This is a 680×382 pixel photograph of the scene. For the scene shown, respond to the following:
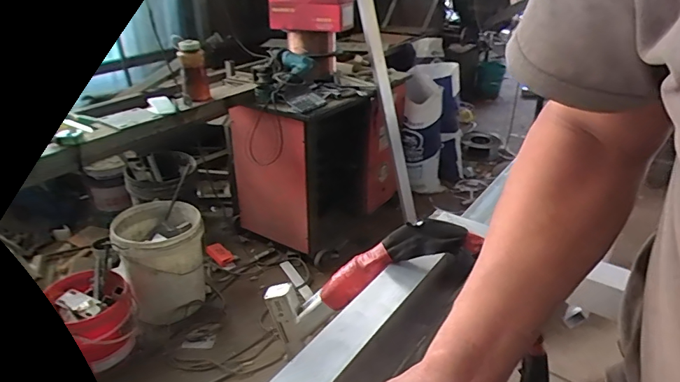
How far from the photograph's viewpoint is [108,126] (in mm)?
1346

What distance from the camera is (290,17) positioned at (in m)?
1.943

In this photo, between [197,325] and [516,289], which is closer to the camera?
[516,289]

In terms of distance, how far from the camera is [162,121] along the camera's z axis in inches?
59.03

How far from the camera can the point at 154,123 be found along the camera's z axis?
1.476 m

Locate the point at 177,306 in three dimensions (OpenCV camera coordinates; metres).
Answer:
(-0.617, 0.436, 1.716)

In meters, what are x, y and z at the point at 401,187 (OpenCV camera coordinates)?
(0.349, -0.022, 2.548)

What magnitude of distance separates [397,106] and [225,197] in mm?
1030

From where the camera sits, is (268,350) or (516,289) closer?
(516,289)

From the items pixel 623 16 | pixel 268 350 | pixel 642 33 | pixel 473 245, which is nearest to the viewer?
pixel 642 33

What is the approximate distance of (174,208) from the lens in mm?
1808

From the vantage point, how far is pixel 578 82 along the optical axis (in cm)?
28.9

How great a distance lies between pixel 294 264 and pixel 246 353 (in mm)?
563

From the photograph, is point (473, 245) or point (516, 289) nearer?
point (516, 289)

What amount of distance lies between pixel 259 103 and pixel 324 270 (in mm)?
795

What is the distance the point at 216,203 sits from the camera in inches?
95.89

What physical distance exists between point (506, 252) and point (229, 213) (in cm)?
218.8

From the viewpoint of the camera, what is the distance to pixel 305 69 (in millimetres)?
1931

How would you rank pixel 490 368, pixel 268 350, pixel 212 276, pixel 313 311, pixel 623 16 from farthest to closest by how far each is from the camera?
1. pixel 212 276
2. pixel 268 350
3. pixel 313 311
4. pixel 490 368
5. pixel 623 16

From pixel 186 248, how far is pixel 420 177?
1.484 metres

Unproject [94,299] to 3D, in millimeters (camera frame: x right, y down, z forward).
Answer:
(-822, 364, 1511)

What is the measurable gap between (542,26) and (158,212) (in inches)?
67.60

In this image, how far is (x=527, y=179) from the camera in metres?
0.360
